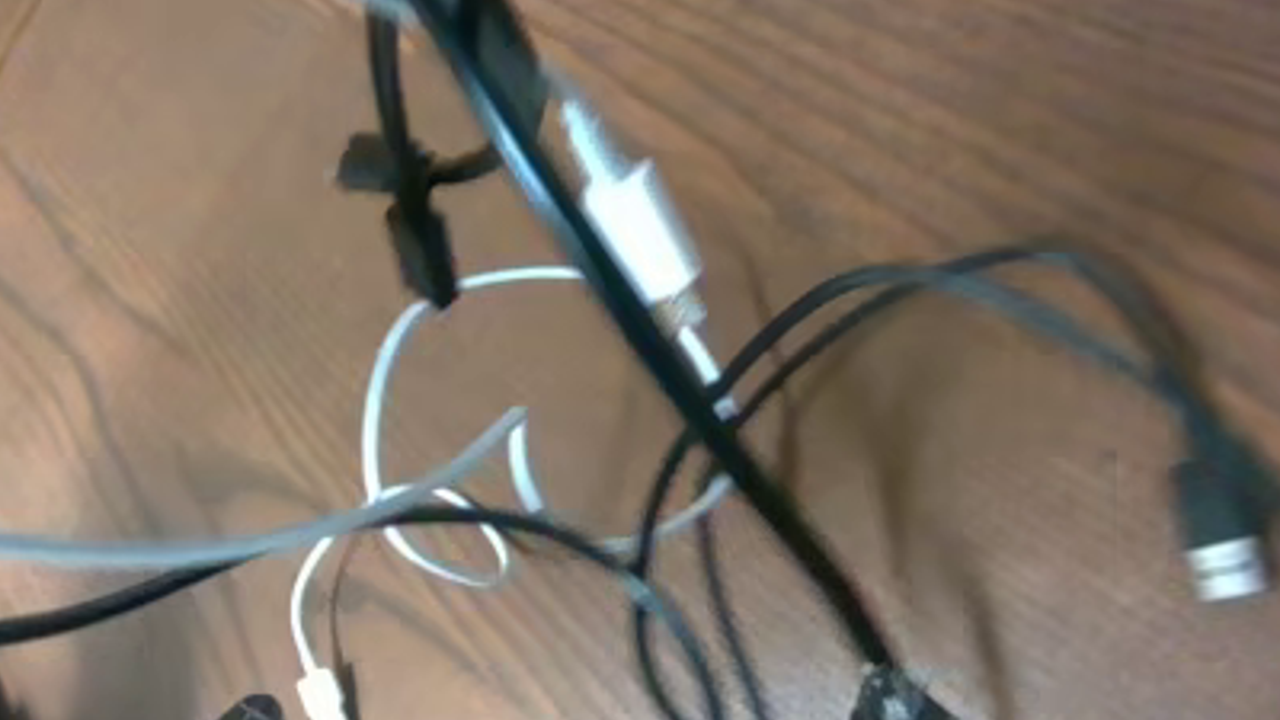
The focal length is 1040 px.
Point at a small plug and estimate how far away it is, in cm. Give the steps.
Location: (1211, 497)
Edges: (1211, 462), (1233, 598)
Size in the image = √((1233 − 1211)² + (598 − 462)²) = 138 px
Real size ≈ 3.2 cm
Depth = focal length × real size / size in the image = 1040 × 3.2 / 138 = 24.1 cm
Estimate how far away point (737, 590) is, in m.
0.311
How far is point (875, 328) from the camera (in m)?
0.311
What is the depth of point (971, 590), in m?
0.273
